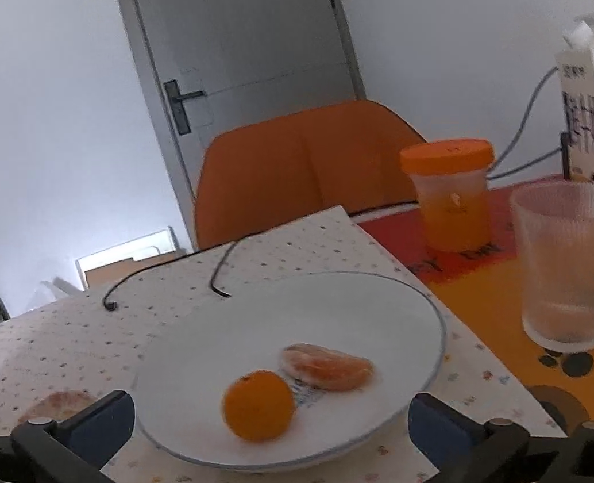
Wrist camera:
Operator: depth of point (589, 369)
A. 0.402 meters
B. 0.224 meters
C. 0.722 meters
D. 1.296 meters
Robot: B
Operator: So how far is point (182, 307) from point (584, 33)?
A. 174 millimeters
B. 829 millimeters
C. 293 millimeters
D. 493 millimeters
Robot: D
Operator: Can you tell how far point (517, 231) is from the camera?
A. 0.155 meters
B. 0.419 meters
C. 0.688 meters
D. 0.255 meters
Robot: D
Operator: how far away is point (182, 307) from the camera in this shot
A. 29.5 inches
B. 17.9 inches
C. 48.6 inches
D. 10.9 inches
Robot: B
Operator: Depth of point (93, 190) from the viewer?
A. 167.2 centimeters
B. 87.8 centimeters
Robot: A
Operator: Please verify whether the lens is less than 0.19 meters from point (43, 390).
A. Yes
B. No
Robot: B
